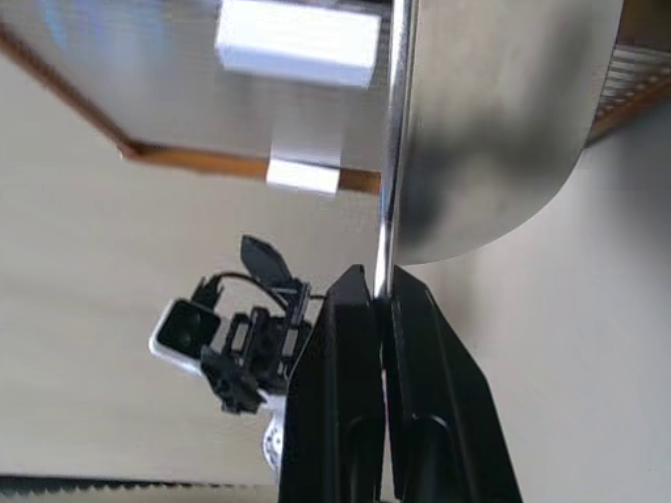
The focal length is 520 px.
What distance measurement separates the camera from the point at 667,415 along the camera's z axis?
21.7 cm

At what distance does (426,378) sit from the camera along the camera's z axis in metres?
0.073

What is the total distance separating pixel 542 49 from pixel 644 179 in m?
0.172

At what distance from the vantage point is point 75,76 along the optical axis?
0.306 metres

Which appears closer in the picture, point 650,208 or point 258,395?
point 650,208

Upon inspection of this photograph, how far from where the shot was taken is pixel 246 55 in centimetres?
21.1

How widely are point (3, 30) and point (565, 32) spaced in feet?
0.856

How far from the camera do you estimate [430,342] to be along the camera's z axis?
7.9 cm

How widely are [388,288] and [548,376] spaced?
259 millimetres

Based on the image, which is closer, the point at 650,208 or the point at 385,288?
the point at 385,288

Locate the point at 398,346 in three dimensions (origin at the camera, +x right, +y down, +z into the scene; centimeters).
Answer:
(0.9, 1.4, 7.8)

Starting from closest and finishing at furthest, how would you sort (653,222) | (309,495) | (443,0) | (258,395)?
(309,495), (443,0), (653,222), (258,395)

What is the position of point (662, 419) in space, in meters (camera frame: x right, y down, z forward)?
(0.139, 0.072, 0.219)

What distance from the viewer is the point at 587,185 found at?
0.963 feet

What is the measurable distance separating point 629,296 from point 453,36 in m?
0.206

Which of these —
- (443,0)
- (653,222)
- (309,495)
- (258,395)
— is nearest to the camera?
(309,495)

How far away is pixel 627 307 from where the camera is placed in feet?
0.818

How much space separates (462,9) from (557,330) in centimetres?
25.6

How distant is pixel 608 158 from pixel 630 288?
0.243 ft

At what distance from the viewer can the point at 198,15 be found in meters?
0.214

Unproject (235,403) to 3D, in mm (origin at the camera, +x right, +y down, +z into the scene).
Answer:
(-70, 107, 362)

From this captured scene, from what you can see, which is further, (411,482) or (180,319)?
(180,319)

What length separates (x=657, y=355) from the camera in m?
0.226
